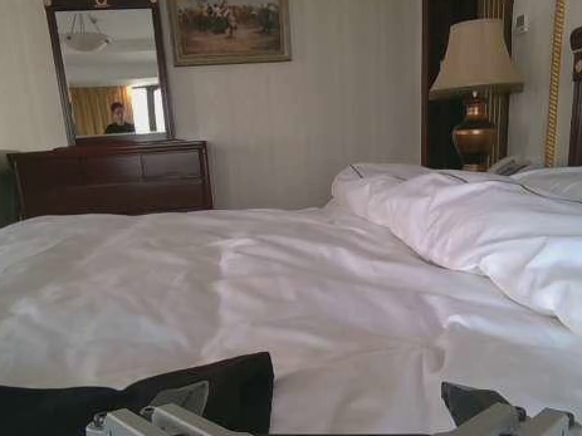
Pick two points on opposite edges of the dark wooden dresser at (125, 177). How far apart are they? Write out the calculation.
True span ≈ 113.5 cm
Edges: (17, 181), (208, 175)
Apparent span = √((208 - 17)² + (181 - 175)²) = 191 px
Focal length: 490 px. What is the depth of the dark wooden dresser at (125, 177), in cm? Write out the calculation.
Depth = focal length · true span / apparent span = 490 · 113.5 / 191 = 291.2 cm
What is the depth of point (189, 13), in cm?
324.3
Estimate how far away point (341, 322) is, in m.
0.58
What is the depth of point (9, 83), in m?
3.20
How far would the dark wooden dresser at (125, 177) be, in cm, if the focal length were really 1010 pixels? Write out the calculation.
Depth = focal length · true span / apparent span = 1010 · 113.5 / 191 = 600.2 cm
